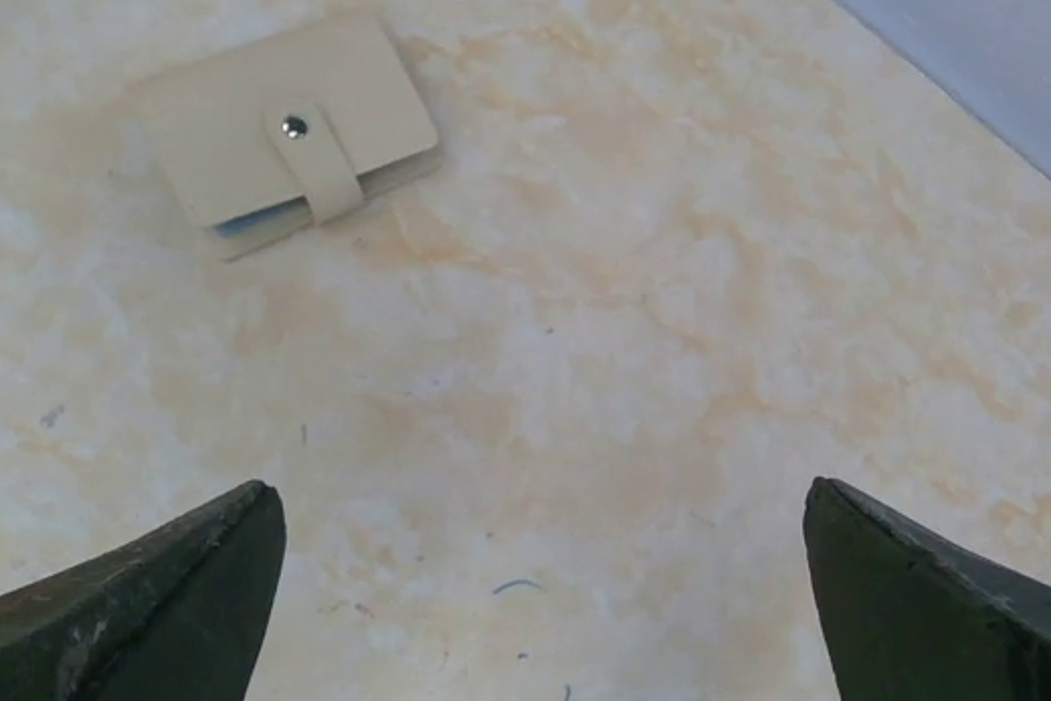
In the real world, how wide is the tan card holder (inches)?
Around 4.1 inches
